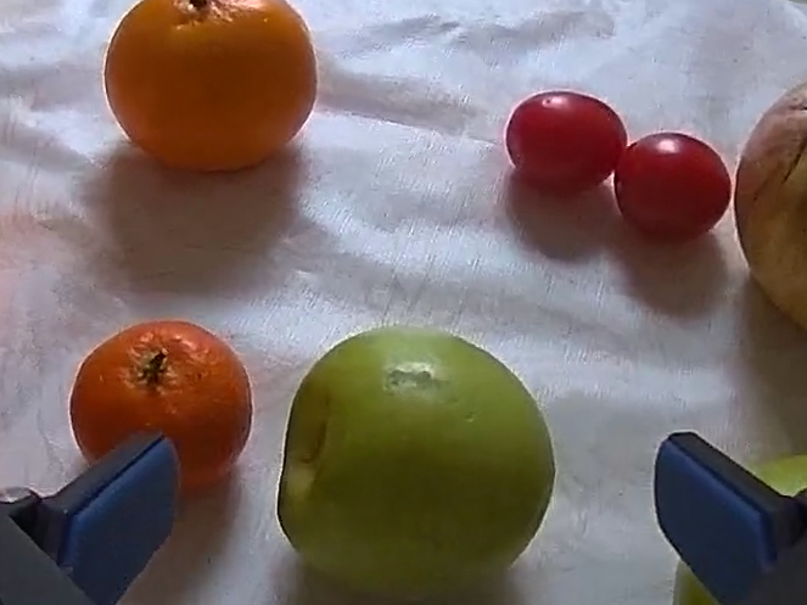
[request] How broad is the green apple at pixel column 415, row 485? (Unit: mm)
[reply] 50
